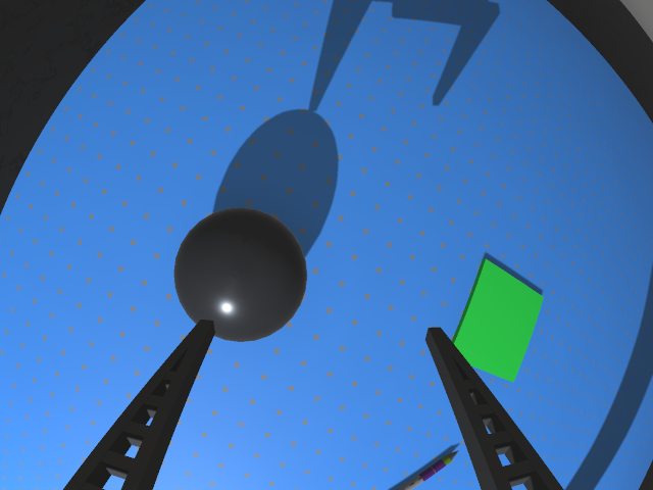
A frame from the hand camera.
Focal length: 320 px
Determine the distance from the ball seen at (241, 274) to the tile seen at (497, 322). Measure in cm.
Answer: about 19.5 centimeters
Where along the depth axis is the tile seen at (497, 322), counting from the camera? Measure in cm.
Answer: about 21.9 centimeters
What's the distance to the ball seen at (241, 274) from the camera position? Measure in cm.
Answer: about 12.5 centimeters
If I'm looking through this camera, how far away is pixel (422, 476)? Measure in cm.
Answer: about 19.4 centimeters
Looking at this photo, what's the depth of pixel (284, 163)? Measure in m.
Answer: about 0.201 meters
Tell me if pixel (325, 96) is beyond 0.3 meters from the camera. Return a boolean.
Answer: false
